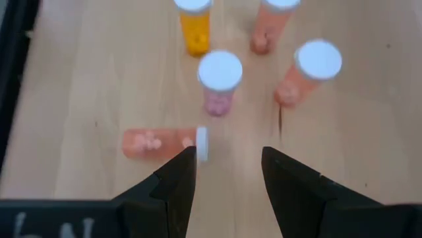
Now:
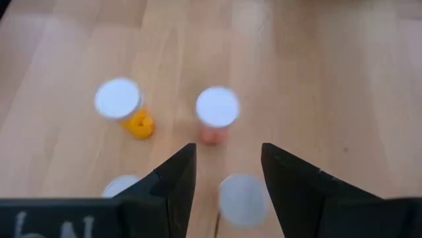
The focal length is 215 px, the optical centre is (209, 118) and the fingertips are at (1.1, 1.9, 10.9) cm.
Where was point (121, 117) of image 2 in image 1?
[186, 9]
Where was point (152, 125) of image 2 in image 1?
[208, 43]
